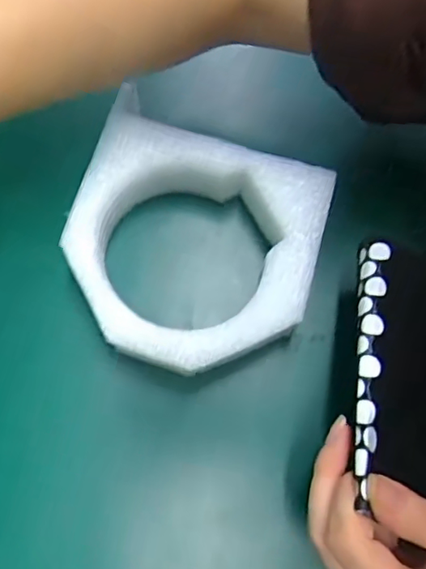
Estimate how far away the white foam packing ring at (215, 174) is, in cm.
27.4
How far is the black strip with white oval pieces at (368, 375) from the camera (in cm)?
22.5
